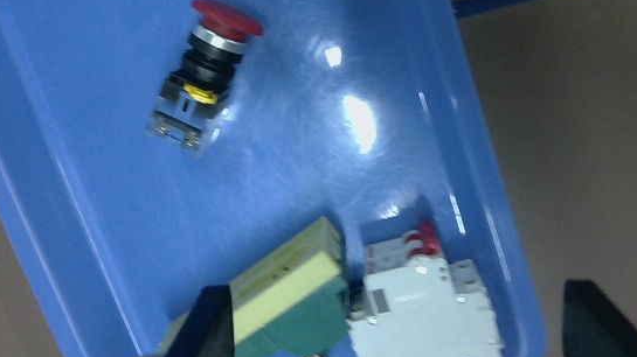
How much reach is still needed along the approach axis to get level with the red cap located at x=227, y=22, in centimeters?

Around 11.4 centimetres forward.

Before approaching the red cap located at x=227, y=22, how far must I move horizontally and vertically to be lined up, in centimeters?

Move 7.4 centimetres left and 8.3 centimetres up to align with the red cap located at x=227, y=22.

